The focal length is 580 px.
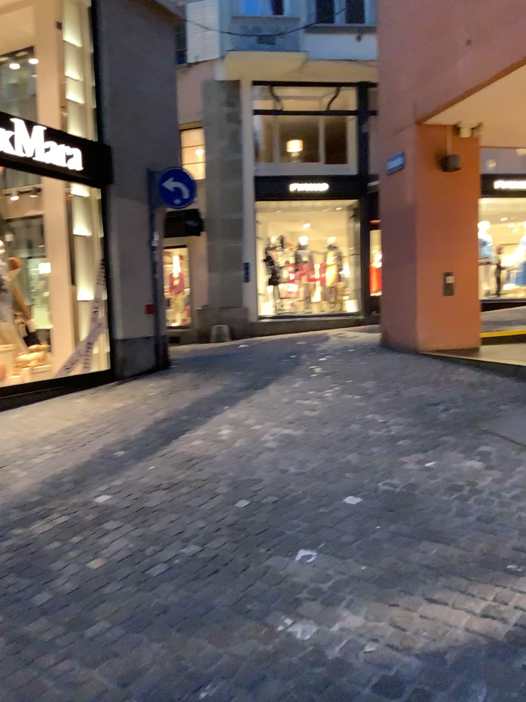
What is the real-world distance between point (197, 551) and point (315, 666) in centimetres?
100

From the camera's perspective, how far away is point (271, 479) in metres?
3.57

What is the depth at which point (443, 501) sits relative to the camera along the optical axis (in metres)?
2.99

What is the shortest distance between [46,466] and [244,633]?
2.70 m

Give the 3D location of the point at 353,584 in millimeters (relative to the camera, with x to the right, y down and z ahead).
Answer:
(364, 956, 2307)

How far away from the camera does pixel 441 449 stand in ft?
12.6

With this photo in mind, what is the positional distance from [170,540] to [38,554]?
659mm

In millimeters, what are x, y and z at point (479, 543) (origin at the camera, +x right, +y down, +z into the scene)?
(946, 867, 2523)

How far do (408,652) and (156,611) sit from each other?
0.97 m

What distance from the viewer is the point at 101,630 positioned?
2.18 m

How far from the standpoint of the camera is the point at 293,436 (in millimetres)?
4465

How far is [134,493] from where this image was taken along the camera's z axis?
357cm

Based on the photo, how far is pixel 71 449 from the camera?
4.64 metres

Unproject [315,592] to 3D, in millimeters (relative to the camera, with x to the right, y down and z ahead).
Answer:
(209, 975, 2275)

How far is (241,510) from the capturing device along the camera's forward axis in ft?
10.3

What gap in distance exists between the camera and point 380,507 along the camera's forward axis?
3.01m
